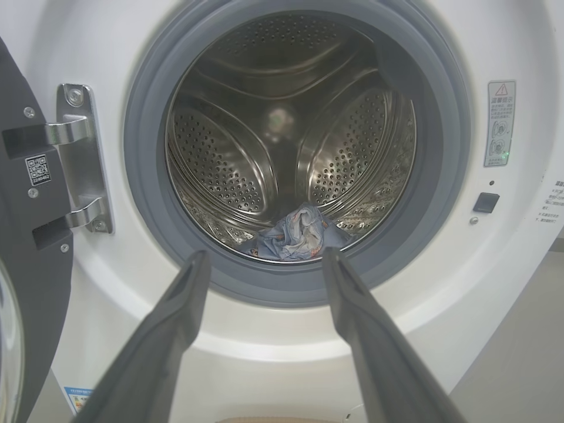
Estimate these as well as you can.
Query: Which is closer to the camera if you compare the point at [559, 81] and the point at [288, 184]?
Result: the point at [559, 81]
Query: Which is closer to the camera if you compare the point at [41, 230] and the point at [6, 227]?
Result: the point at [6, 227]
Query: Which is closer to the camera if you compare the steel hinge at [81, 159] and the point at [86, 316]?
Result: the steel hinge at [81, 159]
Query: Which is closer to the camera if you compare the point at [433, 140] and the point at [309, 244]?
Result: the point at [433, 140]
